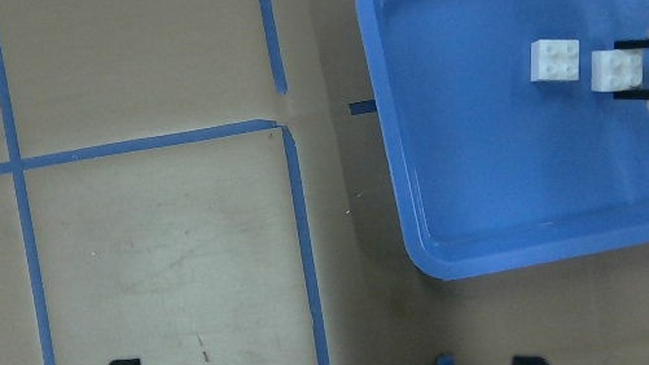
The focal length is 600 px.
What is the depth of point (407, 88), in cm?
52.1
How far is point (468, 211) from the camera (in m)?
0.522
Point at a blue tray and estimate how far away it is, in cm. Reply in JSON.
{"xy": [517, 172], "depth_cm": 52.0}
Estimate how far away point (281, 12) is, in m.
0.523
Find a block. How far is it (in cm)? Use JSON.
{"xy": [555, 56], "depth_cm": 49.8}
